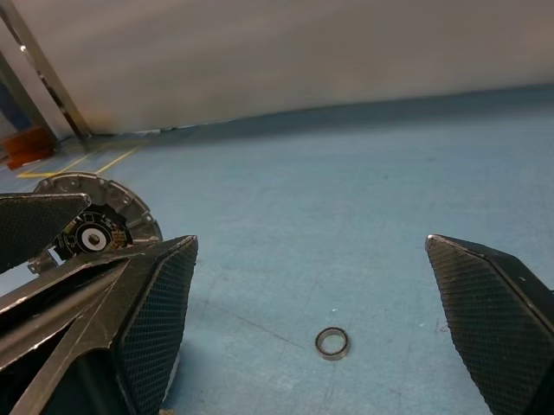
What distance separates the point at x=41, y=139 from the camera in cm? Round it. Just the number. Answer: 87
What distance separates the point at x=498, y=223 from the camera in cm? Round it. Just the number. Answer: 25
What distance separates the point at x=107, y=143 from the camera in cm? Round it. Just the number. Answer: 84
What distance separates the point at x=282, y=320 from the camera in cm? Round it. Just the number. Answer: 23
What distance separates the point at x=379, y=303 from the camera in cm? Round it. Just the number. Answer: 22
